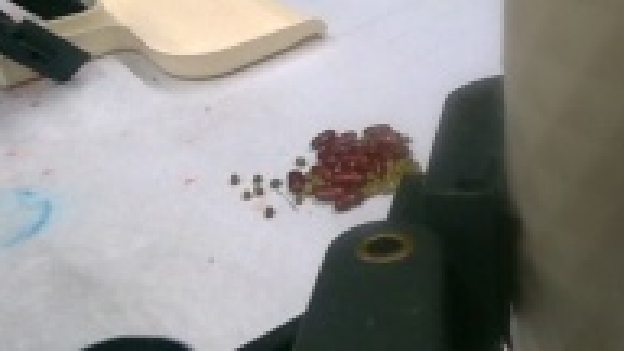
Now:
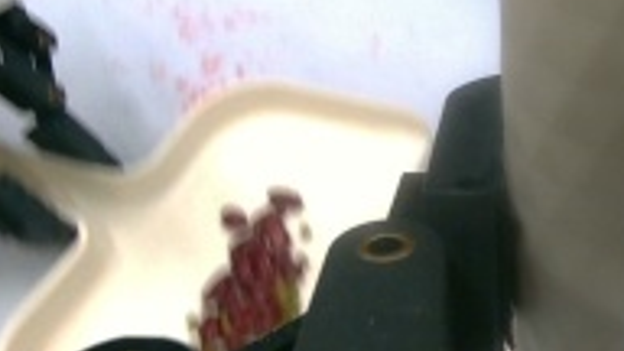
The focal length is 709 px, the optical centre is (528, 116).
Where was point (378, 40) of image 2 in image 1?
[191, 24]
